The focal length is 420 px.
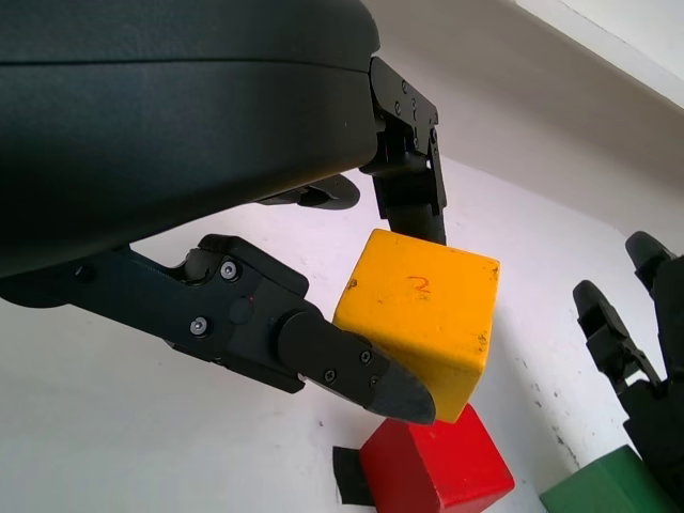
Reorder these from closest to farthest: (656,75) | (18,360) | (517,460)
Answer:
(18,360) < (517,460) < (656,75)

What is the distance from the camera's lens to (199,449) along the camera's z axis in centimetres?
20.1

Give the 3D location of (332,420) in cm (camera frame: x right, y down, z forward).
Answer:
(-0.5, 9.6, 24.1)

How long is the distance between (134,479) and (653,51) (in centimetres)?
57.5

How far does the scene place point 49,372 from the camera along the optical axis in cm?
19.5

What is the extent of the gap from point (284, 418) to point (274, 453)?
20 mm

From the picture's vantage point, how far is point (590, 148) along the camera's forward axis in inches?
21.37

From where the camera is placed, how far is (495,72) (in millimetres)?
480

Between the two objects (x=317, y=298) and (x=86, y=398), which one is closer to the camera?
(x=86, y=398)

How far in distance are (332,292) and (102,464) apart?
177mm

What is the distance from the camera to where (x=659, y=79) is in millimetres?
443

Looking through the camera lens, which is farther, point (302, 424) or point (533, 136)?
point (533, 136)

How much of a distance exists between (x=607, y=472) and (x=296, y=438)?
17.7 centimetres

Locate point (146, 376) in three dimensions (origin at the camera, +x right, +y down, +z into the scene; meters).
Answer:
(-0.099, 0.063, 0.213)

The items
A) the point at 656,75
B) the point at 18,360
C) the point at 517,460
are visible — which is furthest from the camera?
the point at 656,75

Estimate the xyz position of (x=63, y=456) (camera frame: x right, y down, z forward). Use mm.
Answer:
(-118, 86, 176)

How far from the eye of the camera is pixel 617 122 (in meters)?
0.52

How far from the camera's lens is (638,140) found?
0.54 m

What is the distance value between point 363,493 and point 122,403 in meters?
0.13

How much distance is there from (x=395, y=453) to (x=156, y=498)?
109mm

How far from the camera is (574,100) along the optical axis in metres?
0.50

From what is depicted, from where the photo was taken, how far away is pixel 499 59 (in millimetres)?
468

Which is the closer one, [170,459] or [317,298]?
[170,459]
